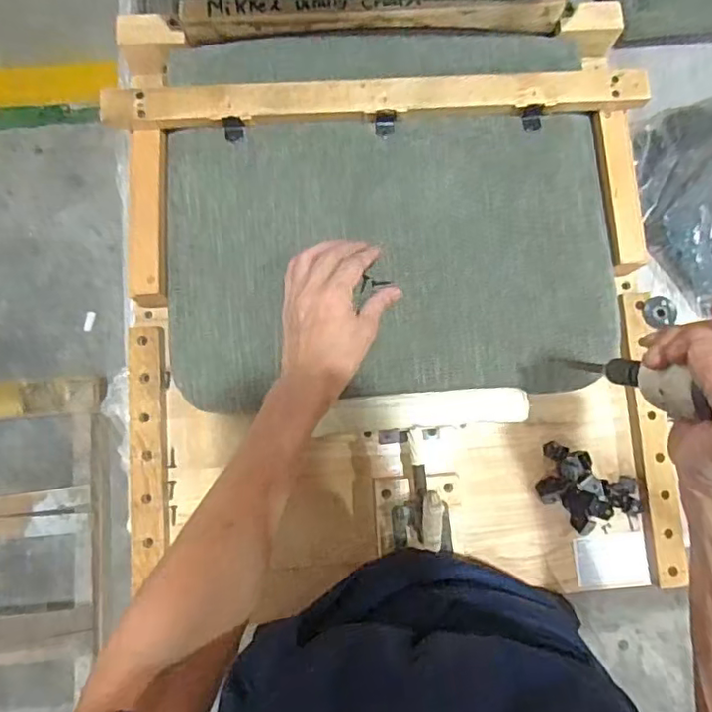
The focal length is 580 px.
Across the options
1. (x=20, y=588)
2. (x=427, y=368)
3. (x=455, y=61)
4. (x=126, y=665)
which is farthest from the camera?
(x=20, y=588)

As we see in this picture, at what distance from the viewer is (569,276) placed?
22.26 inches

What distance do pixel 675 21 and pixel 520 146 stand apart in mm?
286

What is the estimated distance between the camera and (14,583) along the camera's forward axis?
1.290 meters

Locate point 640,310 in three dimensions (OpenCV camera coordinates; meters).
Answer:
(0.300, -0.049, 0.600)

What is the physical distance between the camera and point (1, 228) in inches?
55.09

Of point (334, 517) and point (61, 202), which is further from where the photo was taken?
point (61, 202)

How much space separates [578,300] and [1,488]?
134.6 cm

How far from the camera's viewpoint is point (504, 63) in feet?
1.975

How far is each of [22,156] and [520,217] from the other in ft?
4.328

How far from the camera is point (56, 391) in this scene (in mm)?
1237

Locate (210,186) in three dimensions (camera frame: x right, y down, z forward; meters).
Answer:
(-0.140, -0.165, 0.564)

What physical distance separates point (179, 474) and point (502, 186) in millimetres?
434

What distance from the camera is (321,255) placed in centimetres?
51.8

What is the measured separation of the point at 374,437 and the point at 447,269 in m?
0.187

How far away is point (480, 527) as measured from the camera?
602mm

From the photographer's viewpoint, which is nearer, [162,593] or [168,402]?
[162,593]

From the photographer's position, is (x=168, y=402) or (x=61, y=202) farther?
(x=61, y=202)

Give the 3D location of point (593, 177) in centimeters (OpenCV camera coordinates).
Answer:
(24.5, -18.4, 58.3)

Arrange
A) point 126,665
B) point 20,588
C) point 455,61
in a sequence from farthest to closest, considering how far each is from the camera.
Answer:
point 20,588 > point 455,61 > point 126,665

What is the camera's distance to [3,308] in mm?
1372

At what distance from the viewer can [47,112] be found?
1419mm

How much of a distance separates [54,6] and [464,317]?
1.409 meters
